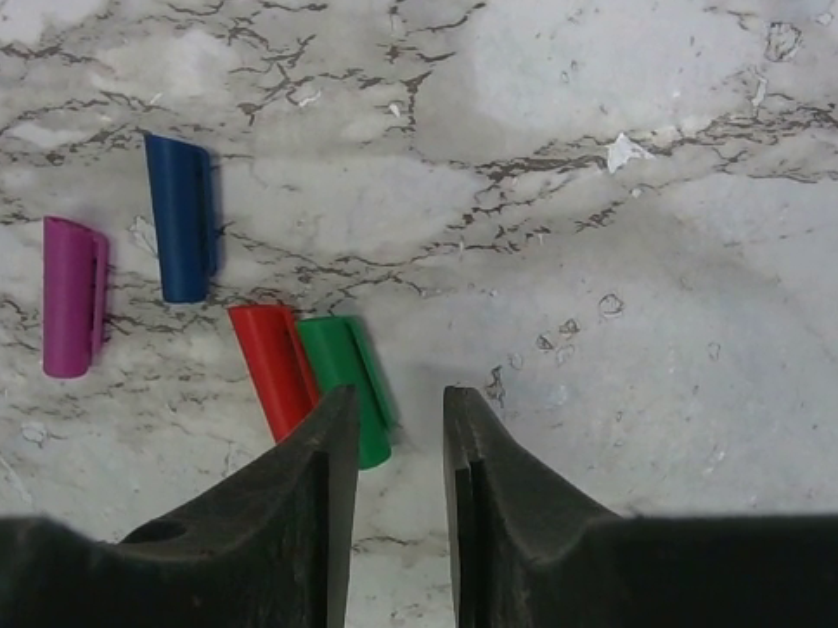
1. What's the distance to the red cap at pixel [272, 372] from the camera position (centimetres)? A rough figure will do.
Roughly 17 centimetres from the viewpoint.
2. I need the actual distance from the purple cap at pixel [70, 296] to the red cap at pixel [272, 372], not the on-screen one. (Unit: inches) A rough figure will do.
2 inches
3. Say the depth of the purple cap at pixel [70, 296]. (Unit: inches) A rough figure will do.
7 inches.
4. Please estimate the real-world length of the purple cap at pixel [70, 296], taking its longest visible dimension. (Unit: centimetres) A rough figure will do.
4 centimetres, roughly.
